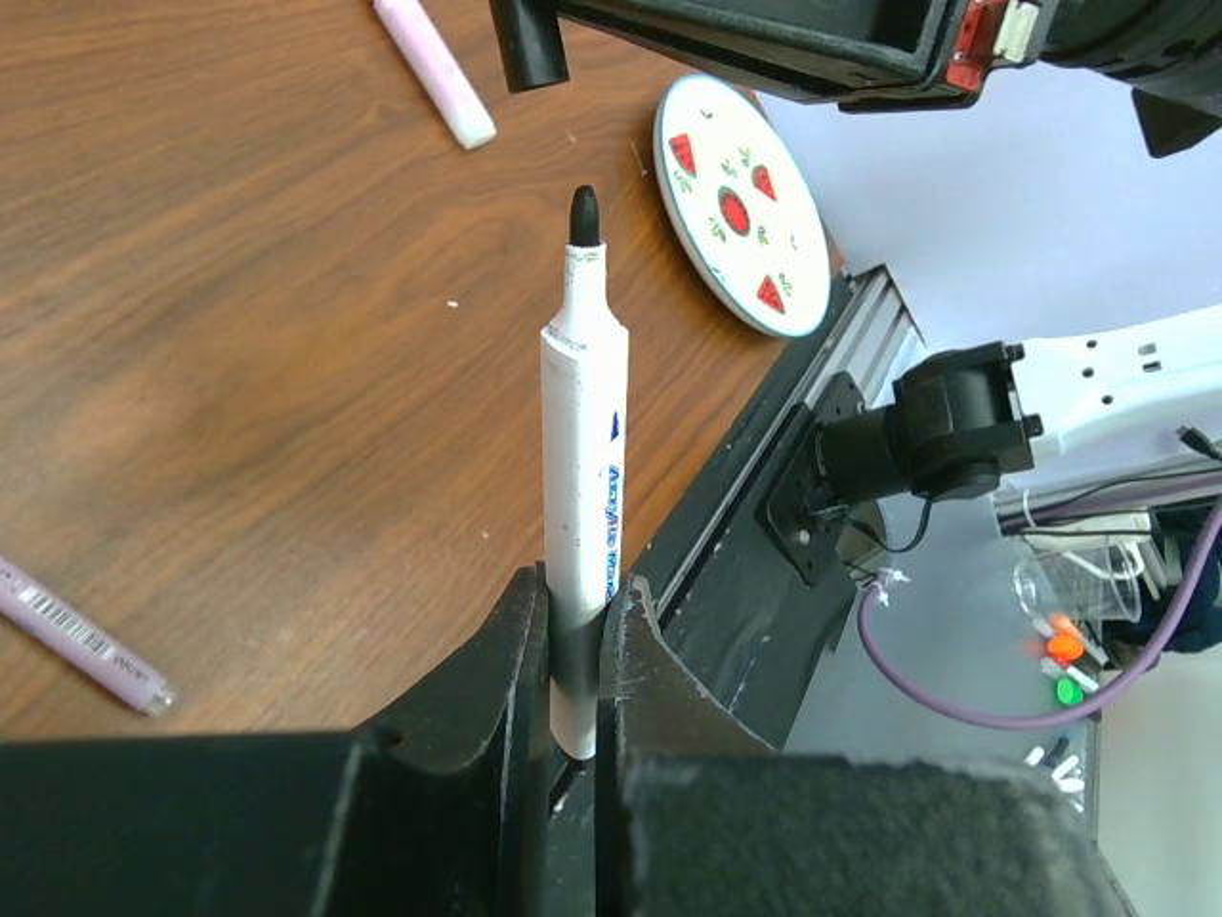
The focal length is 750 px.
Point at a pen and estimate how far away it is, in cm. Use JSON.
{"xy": [583, 348], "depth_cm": 10.1}
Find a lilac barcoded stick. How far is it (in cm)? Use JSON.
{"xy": [31, 606], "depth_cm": 20.7}
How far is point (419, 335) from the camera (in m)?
0.336
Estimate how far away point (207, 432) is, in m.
0.261
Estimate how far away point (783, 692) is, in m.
0.451
